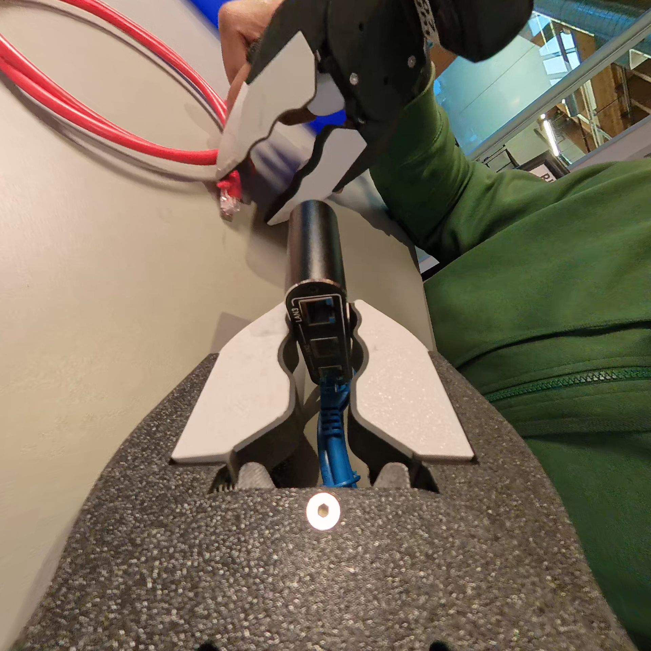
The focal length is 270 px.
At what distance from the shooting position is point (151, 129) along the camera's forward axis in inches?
6.96

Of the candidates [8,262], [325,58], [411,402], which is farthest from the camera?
[325,58]

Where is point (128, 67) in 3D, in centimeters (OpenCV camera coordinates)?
(-13.3, -17.4, 18.5)

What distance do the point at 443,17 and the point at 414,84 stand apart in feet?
0.187

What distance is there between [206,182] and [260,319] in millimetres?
140

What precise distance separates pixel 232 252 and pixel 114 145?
82 millimetres

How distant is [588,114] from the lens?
3820 millimetres

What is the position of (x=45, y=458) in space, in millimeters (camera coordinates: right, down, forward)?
(-91, 43, 89)

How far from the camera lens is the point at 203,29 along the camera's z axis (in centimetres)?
27.7

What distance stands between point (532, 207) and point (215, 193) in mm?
386

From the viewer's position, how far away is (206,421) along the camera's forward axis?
0.230 ft

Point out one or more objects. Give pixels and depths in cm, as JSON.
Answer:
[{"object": "green zipped fleece jacket", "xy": [549, 317], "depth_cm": 27.0}]

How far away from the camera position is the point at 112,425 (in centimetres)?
10.4

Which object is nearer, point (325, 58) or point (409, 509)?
point (409, 509)

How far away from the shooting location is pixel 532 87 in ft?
9.469

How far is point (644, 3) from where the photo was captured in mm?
2448

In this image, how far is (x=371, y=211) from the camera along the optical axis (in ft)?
1.300

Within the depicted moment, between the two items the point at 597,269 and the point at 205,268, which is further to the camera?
the point at 597,269
